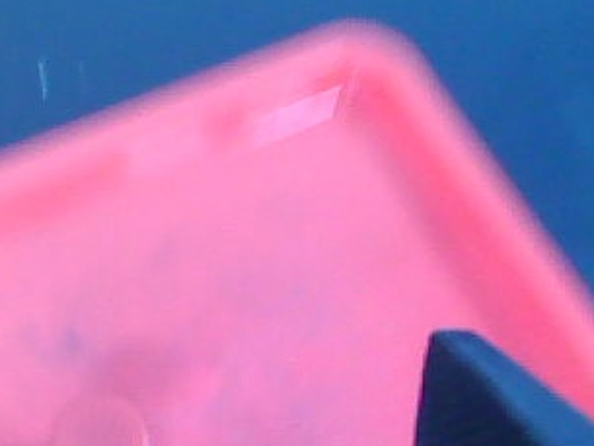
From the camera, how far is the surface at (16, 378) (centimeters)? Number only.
43.6
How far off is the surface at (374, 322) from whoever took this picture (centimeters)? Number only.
48.4
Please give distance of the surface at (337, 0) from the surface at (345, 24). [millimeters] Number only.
19
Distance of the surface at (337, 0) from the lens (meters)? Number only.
0.581
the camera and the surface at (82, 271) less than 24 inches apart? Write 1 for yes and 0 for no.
1
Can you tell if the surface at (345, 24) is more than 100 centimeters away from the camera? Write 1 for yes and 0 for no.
0
